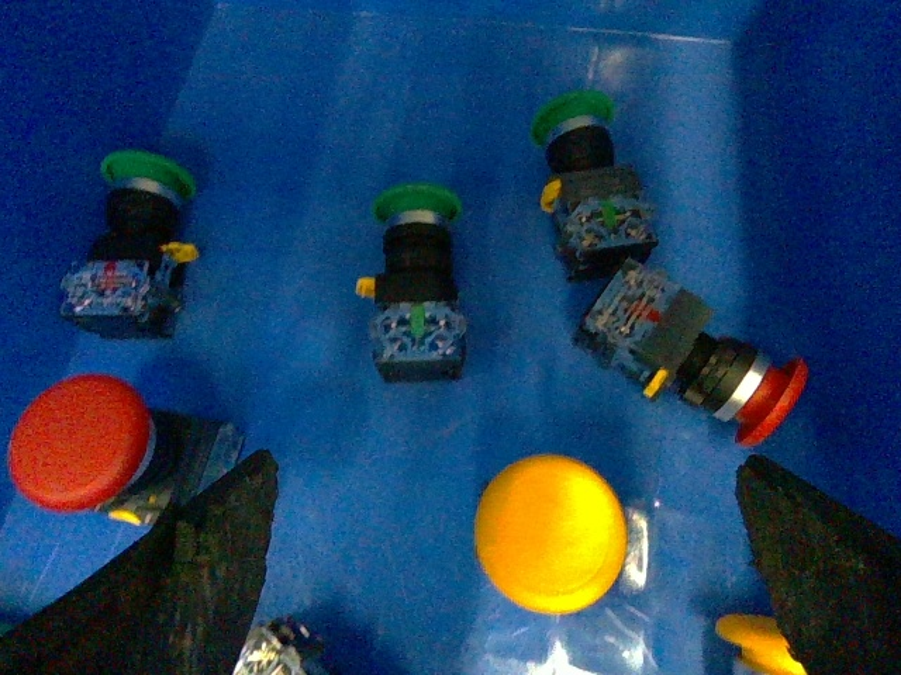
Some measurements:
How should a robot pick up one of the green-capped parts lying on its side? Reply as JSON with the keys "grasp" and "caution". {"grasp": "close the fingers across the dark cylindrical body behind the cap", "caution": "avoid squeezing the clear contact blocks or snagging the small yellow tab"}
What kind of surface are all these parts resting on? A smooth, shiny blue surface
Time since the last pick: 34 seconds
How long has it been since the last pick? It has been 34 seconds since the last pick.
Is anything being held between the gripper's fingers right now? No, nothing is held
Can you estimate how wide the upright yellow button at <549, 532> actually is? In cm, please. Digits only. 4.1
